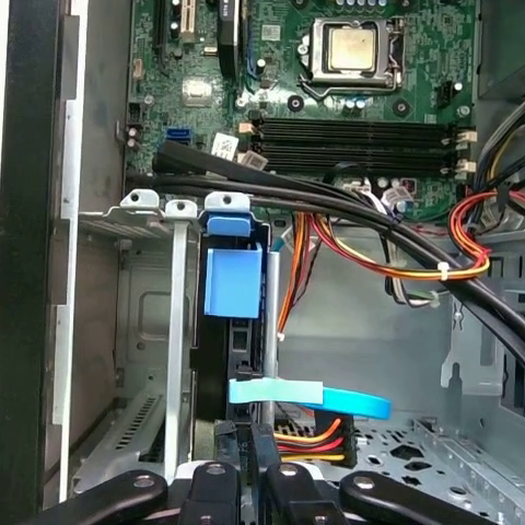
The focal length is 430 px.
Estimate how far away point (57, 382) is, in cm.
15.9
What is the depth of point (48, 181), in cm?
15.3
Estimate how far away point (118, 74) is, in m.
0.286
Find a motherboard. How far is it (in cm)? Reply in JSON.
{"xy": [347, 92], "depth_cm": 30.5}
